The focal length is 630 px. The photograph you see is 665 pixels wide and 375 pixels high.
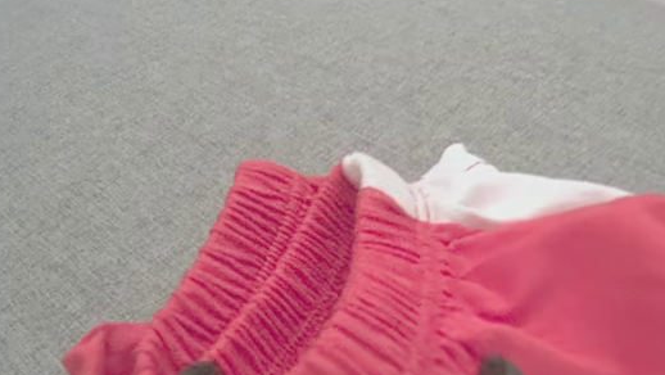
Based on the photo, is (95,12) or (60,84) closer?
(60,84)

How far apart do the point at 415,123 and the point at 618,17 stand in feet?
0.40

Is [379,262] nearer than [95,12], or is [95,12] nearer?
[379,262]

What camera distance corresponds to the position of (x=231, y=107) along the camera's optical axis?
0.26 meters

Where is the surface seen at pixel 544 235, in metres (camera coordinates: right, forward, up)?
(0.042, 0.125, -0.009)

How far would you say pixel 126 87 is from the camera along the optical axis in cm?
28.6

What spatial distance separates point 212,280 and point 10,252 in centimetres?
11.1

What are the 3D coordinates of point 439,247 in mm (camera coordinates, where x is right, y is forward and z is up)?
(22, 132, -12)

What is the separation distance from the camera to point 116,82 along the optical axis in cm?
29.1

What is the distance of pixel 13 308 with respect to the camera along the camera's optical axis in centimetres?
19.6

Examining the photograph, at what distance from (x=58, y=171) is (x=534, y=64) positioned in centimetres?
18.7

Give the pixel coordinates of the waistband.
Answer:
(311, 330)

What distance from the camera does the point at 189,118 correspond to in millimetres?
259

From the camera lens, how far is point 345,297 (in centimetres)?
11.8

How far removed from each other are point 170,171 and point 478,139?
0.11 m

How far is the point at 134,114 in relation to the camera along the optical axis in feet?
0.88

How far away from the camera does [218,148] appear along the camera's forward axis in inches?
9.49

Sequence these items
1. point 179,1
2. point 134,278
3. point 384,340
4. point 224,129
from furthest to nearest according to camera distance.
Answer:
point 179,1 > point 224,129 > point 134,278 > point 384,340
